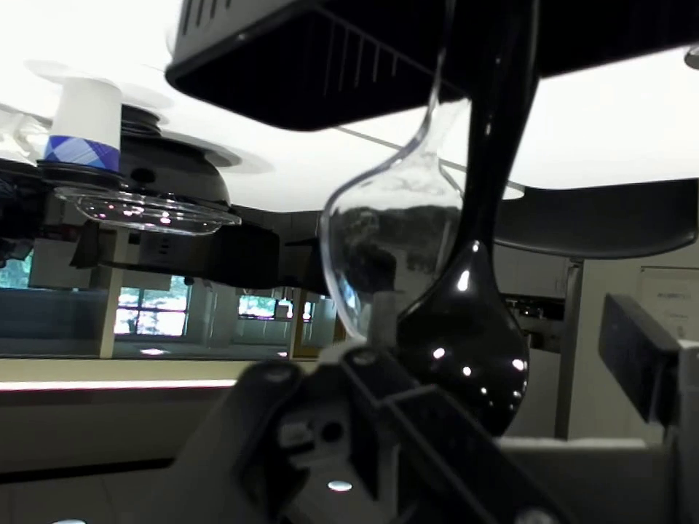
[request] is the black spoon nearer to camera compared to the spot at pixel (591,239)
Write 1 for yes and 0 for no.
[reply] 1
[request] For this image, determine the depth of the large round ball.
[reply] I can't see the large round ball here.
